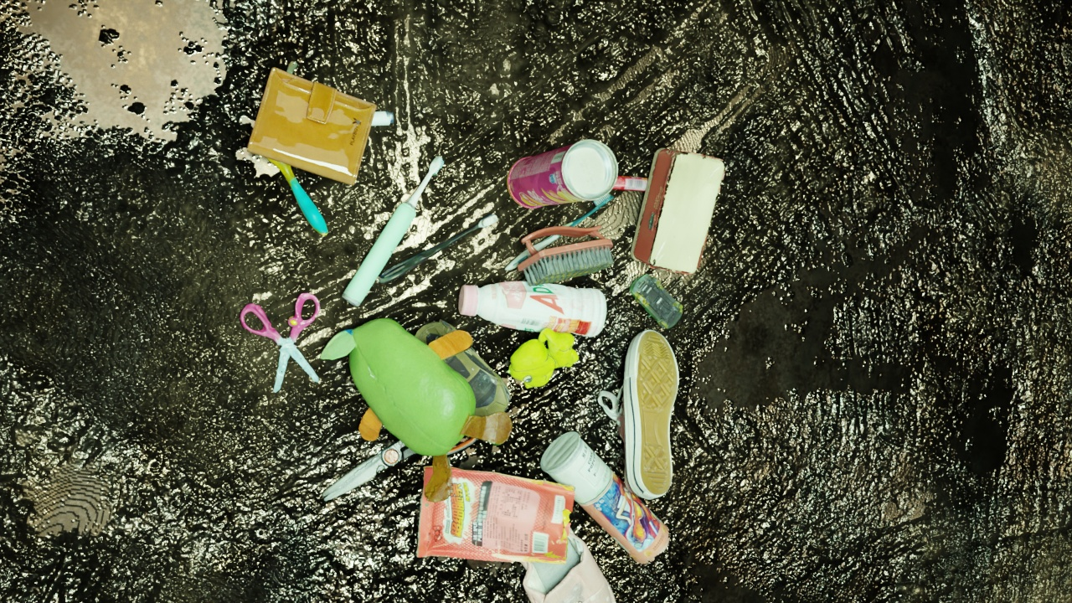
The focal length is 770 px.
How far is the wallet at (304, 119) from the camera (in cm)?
93.6
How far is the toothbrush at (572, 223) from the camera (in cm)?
107.5
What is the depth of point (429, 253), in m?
1.015
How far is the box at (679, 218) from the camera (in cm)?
108.4
